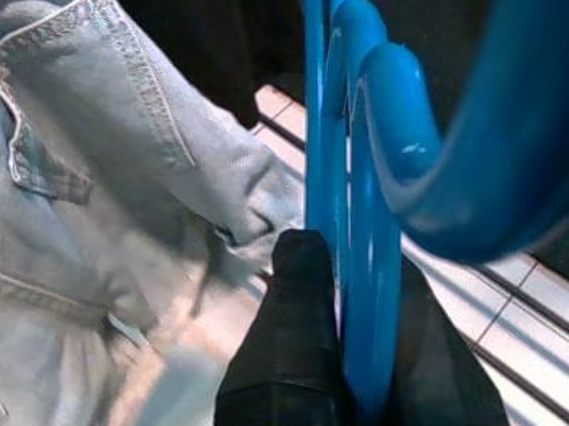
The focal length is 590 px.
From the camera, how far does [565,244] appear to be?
0.933 metres

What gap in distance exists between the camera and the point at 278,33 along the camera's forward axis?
2.026ft

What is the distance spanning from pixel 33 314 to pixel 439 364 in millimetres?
347

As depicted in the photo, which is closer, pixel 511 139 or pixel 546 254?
pixel 511 139

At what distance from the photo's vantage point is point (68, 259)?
0.363 m

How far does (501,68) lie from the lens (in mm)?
66

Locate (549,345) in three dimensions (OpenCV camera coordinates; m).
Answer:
(0.399, 0.200, 0.880)

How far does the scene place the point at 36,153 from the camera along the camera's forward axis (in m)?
0.321

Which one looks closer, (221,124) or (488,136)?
(488,136)

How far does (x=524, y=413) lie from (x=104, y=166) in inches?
29.00

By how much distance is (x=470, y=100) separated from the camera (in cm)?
7.0

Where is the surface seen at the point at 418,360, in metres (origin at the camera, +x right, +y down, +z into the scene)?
(0.015, 0.017, 0.067)

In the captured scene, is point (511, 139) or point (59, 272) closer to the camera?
point (511, 139)

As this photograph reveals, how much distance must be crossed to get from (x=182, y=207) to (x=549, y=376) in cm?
70.3

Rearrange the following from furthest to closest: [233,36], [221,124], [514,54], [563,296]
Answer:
[563,296] > [233,36] > [221,124] > [514,54]

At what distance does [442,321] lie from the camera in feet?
0.244

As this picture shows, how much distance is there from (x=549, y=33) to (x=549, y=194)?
19mm

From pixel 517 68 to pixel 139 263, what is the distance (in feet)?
1.198

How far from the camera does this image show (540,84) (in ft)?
0.211

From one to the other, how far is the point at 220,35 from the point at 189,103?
253 millimetres

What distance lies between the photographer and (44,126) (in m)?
0.320

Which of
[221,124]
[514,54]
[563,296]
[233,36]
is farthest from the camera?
[563,296]

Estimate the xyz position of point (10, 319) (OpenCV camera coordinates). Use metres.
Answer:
(-0.166, 0.065, 0.356)
